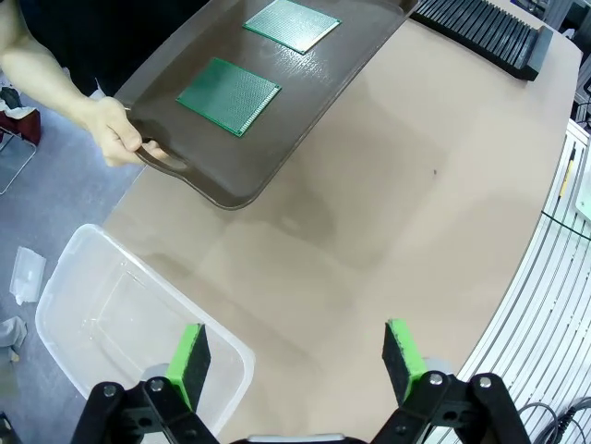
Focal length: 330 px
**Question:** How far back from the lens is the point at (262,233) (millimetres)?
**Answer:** 479 millimetres

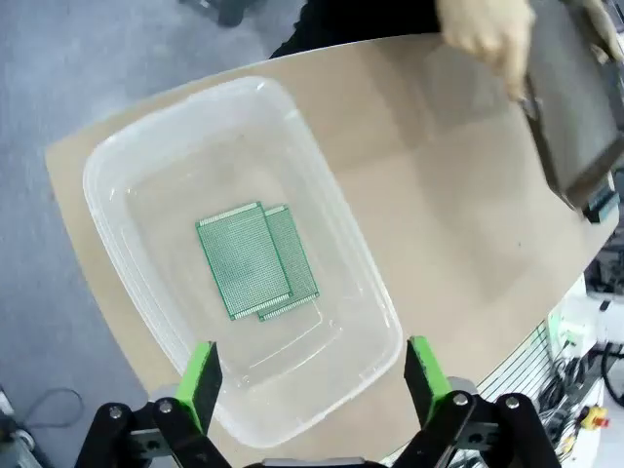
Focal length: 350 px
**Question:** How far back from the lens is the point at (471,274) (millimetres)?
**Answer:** 524 millimetres

